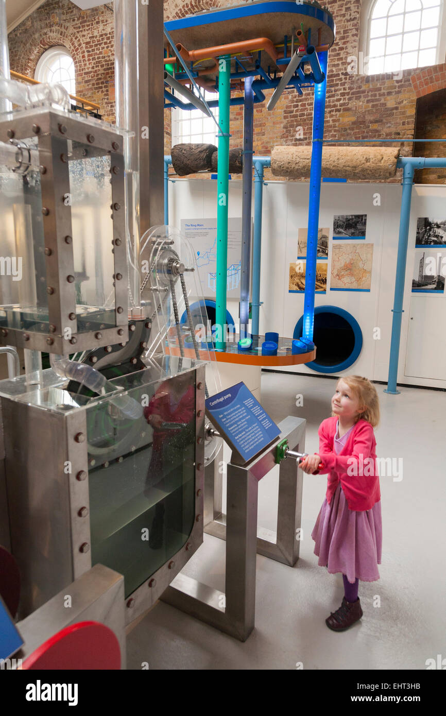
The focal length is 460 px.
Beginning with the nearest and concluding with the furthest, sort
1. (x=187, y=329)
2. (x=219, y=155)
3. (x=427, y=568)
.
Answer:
(x=187, y=329) → (x=427, y=568) → (x=219, y=155)

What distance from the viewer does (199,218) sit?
619cm

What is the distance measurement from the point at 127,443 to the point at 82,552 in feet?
0.99

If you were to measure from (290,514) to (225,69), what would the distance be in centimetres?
314

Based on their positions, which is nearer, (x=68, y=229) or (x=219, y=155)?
(x=68, y=229)

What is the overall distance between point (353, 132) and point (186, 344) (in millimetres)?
5386

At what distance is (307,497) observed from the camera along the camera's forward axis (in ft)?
9.64

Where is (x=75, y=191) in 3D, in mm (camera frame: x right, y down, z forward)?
(-361, -410, 1139)

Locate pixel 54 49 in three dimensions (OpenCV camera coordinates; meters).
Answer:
(-3.07, -5.63, 8.45)

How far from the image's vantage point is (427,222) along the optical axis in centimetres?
522

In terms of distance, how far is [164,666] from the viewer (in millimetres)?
1658

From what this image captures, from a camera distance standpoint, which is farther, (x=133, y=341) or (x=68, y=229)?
(x=133, y=341)

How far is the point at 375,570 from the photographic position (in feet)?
6.03

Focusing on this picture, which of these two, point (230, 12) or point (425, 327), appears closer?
point (230, 12)

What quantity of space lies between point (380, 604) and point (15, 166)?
2147 millimetres

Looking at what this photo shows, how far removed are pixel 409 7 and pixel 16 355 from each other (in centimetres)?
666

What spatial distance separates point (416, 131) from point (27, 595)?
687 centimetres

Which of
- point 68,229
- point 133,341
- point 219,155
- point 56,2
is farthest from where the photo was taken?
point 56,2

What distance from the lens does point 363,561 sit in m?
1.84

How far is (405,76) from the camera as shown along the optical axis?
19.0 ft

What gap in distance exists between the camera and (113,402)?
3.98 feet

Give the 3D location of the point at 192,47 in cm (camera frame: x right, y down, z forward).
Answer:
(-23, -233, 347)

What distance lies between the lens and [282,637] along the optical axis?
5.94 feet
